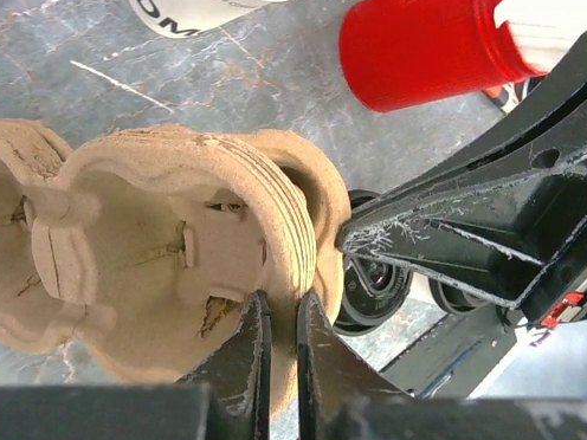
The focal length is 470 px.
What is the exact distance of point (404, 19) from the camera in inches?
14.65

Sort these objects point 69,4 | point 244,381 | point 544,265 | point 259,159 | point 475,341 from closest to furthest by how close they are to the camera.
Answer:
1. point 244,381
2. point 259,159
3. point 544,265
4. point 69,4
5. point 475,341

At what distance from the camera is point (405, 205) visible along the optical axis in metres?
0.181

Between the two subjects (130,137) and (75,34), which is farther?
(75,34)

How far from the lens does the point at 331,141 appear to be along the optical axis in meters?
0.422

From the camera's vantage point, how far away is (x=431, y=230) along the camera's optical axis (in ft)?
0.611

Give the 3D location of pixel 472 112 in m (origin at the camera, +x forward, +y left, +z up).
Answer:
(0.565, -0.216, 0.129)

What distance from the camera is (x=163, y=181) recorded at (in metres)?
0.150

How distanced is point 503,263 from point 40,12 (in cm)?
28.9

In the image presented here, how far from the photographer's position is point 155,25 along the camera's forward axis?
31.0 centimetres

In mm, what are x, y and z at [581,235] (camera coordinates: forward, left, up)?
(172, -108, -6)

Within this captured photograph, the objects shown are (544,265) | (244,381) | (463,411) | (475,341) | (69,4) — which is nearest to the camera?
(463,411)

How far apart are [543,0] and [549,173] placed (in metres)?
0.190

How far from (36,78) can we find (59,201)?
150 millimetres

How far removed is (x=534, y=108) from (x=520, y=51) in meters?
0.172

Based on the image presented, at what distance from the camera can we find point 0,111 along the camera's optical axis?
264mm

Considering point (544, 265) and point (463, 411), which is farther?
point (544, 265)

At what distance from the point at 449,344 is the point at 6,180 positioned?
18.82 inches

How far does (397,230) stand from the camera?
0.606 ft

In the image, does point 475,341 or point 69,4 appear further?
point 475,341

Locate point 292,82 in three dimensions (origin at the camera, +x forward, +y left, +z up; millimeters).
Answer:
(394, 0, 115)

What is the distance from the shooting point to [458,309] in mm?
357

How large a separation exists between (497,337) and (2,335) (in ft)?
1.878
